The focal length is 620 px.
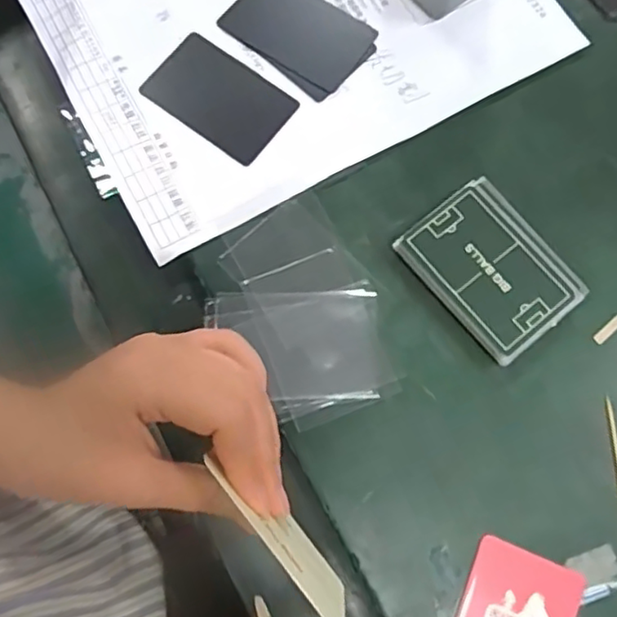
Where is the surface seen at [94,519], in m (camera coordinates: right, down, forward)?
(-0.122, 0.120, 0.356)

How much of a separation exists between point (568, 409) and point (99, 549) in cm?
26.1

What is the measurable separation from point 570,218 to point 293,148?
165mm

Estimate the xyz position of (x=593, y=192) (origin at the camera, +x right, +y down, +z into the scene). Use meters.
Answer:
(0.163, -0.067, 0.358)

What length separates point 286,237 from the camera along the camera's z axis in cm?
35.5

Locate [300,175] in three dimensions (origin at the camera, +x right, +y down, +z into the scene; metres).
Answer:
(-0.005, -0.077, 0.362)

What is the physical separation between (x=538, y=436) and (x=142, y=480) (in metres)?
0.20

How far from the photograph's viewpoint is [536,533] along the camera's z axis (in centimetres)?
31.7

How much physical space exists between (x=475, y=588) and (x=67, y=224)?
0.984 ft

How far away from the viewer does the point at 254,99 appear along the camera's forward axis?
1.241 ft

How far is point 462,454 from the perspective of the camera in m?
0.33

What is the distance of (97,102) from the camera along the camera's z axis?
37.4 cm

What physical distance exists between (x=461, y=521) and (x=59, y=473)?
0.20 m

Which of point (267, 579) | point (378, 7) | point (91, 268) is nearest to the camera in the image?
point (267, 579)

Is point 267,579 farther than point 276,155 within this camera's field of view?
No

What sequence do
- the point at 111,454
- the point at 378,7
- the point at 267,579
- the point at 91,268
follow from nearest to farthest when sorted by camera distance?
the point at 111,454, the point at 267,579, the point at 91,268, the point at 378,7

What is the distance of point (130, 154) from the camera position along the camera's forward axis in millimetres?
364

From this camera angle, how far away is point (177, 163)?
0.37 meters

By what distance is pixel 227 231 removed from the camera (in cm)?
35.5

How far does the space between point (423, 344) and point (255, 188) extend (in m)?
0.13

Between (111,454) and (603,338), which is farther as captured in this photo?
(603,338)

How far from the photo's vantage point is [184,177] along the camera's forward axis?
0.36 metres

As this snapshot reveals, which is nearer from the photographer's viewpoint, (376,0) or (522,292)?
(522,292)
